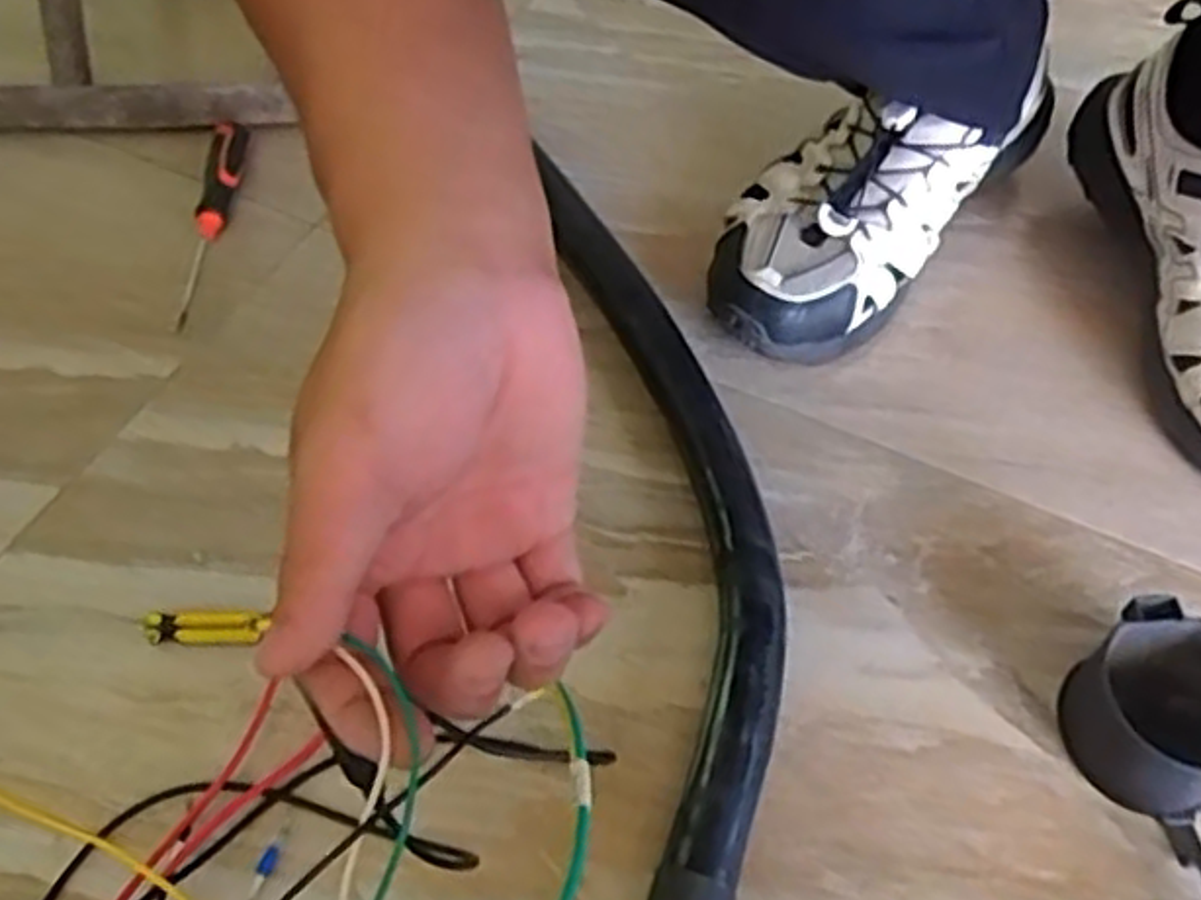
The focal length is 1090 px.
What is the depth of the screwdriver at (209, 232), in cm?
64.4
